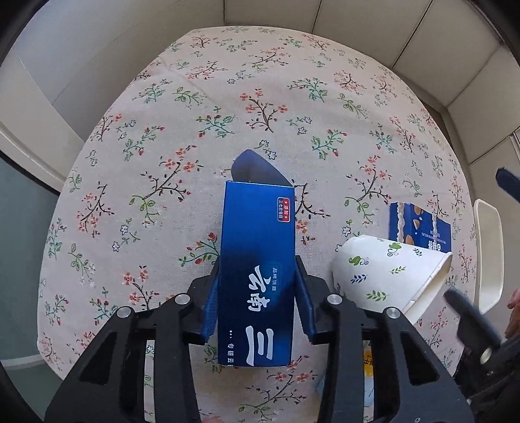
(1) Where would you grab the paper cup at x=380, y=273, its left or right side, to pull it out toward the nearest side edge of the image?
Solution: right
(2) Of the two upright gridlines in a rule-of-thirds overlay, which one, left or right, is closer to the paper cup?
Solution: right
